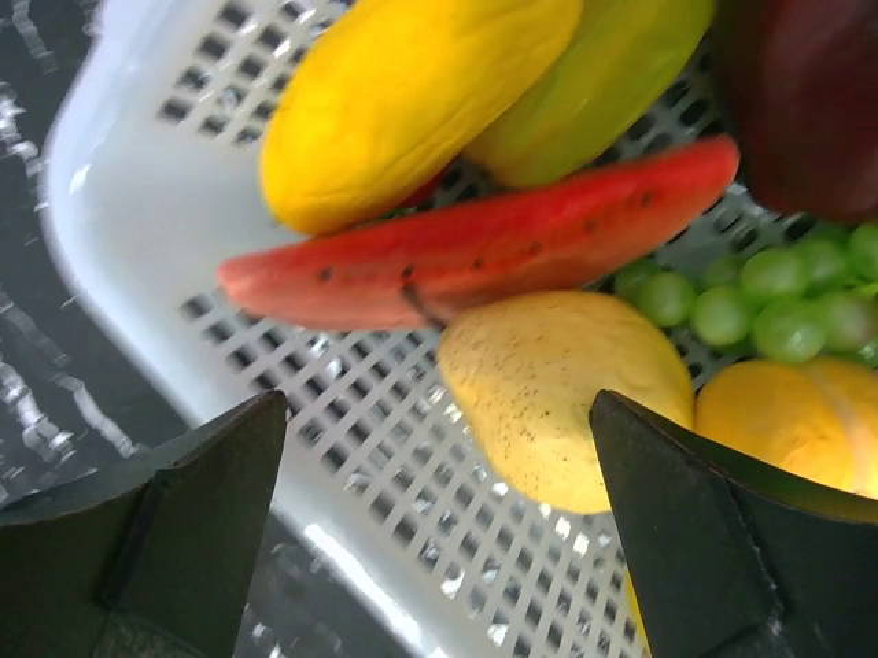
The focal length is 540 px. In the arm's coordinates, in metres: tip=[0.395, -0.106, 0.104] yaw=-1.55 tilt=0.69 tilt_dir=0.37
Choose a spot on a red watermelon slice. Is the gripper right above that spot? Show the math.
Red watermelon slice: at (480, 246)
Spot straight below the gripper: (457, 381)
Error right in the image ≈ 0.007 m
Error up in the image ≈ 0.042 m
Image right, in the arm's axes = (cos(yaw), sin(yaw)) = (cos(-1.55), sin(-1.55)) = (0.021, -1.000)
Image up, in the arm's axes = (-sin(yaw), cos(yaw)) = (1.000, 0.021)
Move = error right · image right + error up · image up = 0.007 · (0.021, -1.000) + 0.042 · (1.000, 0.021) = (0.042, -0.006) m
Goal = tip + move = (0.395, -0.106) + (0.042, -0.006) = (0.437, -0.112) m
Distance to move = √(0.042² + (-0.006)²) = 0.042 m
Lined up (within 0.02 m)? 0.042 ≥ 0.02, so no
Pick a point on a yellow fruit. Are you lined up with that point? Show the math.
Yellow fruit: at (410, 96)
Spot straight below the gripper: (457, 381)
Error right in the image ≈ -0.005 m
Error up in the image ≈ 0.079 m
Image right, in the arm's axes = (cos(yaw), sin(yaw)) = (cos(-1.55), sin(-1.55)) = (0.021, -1.000)
Image up, in the arm's axes = (-sin(yaw), cos(yaw)) = (1.000, 0.021)
Move = error right · image right + error up · image up = -0.005 · (0.021, -1.000) + 0.079 · (1.000, 0.021) = (0.079, 0.007) m
Goal = tip + move = (0.395, -0.106) + (0.079, 0.007) = (0.474, -0.099) m
Distance to move = √(0.079² + 0.007²) = 0.079 m
Lined up (within 0.02 m)? 0.079 ≥ 0.02, so no
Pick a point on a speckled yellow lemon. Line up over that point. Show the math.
Speckled yellow lemon: at (563, 391)
Spot straight below the gripper: (457, 381)
Error right in the image ≈ 0.033 m
Error up in the image ≈ 0.001 m
Image right, in the arm's axes = (cos(yaw), sin(yaw)) = (cos(-1.55), sin(-1.55)) = (0.021, -1.000)
Image up, in the arm's axes = (-sin(yaw), cos(yaw)) = (1.000, 0.021)
Move = error right · image right + error up · image up = 0.033 · (0.021, -1.000) + 0.001 · (1.000, 0.021) = (0.002, -0.033) m
Goal = tip + move = (0.395, -0.106) + (0.002, -0.033) = (0.397, -0.139) m
Distance to move = √(0.002² + (-0.033)²) = 0.033 m
Already lined up (within 0.02 m)? 0.033 ≥ 0.02, so no
